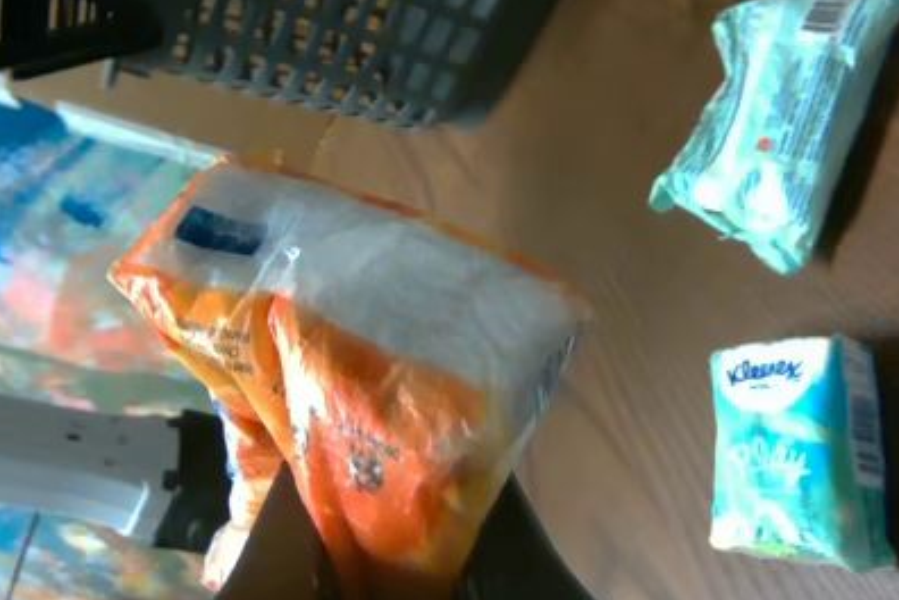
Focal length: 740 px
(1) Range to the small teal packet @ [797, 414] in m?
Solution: 0.246 meters.
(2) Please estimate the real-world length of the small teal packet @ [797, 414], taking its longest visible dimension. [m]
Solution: 0.072 meters.
